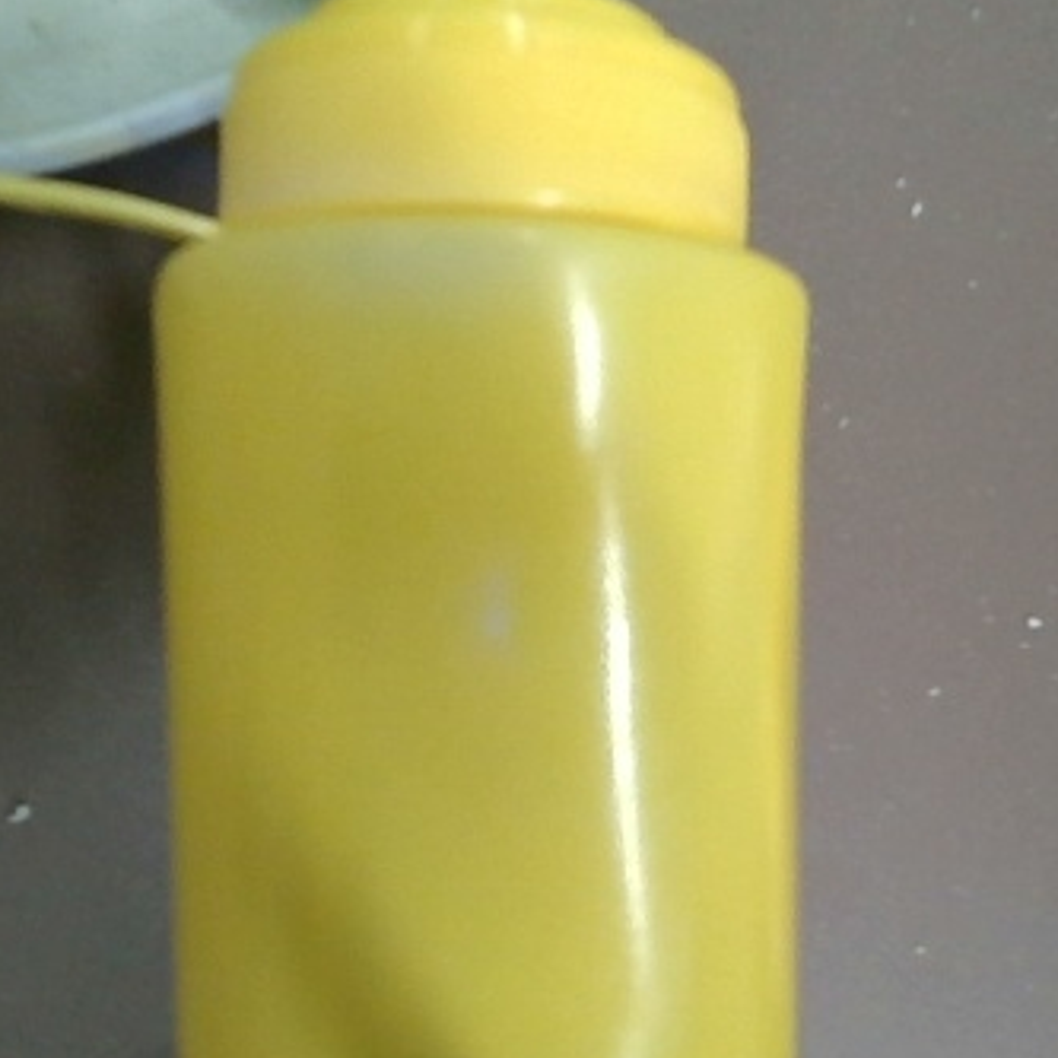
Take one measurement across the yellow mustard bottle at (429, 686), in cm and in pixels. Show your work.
True size ≈ 4.5 cm
Endpoints: (173, 686), (792, 686)
Size in the image = 792 − 173 = 619 px
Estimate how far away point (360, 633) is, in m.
0.079
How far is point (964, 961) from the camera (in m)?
0.290
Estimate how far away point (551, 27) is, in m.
0.082
